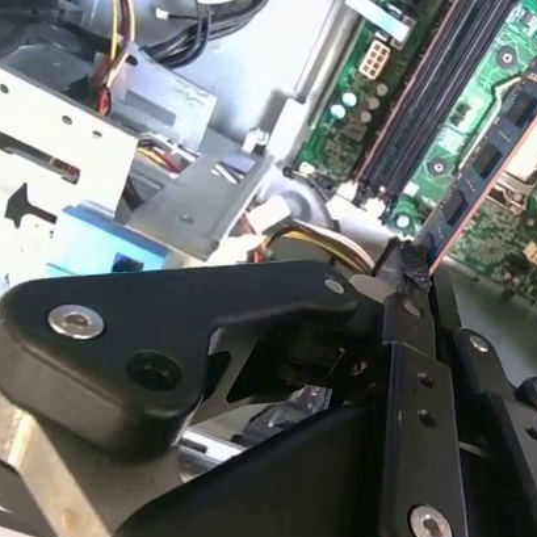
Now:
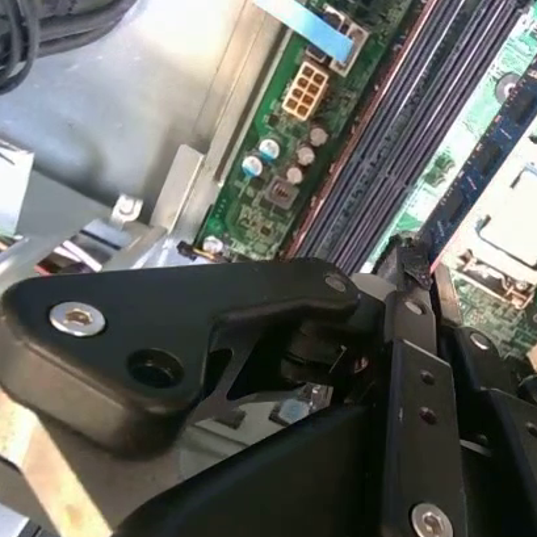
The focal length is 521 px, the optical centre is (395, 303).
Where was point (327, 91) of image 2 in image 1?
[388, 60]
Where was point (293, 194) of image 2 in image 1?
[363, 131]
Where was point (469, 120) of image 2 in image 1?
[480, 78]
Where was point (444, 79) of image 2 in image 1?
[463, 51]
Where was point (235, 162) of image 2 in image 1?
[324, 109]
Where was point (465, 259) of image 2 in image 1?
hidden
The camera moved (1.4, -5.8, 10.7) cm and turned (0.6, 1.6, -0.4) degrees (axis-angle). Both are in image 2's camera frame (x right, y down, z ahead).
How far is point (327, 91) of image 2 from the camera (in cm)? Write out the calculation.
Same point in image 1: (388, 60)
Lens distortion: small
With the camera's turn undone = (388, 60) rotated by (-0.6, -1.6, 0.4) degrees = (375, 66)
Parallax in x = 375 − 327 = 48 px
Pixels from centre = 375 − 395 = -20 px
Depth = (focal length × move right − pixels from centre × move ahead) ÷ parallax = (521 × 1.4 − (-20) × 10.7) ÷ 48 = (729.4 − (-214)) ÷ 48 = 943.4 ÷ 48 = 19.7 cm
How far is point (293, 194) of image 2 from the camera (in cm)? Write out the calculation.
Same point in image 1: (363, 131)
Lens distortion: small
With the camera's turn undone = (363, 131) rotated by (-0.6, -1.6, 0.4) degrees = (350, 136)
Parallax in y = 136 − 194 = -58 px
Pixels from centre = 136 − 303 = -167 px
Depth = (focal length × move down − pixels from centre × move ahead) ÷ parallax = (521 × (-5.8) − (-167) × 10.7) ÷ (-58) = (-3021.8 − (-1786.9)) ÷ (-58) = -1234.9 ÷ (-58) = 21.3 cm
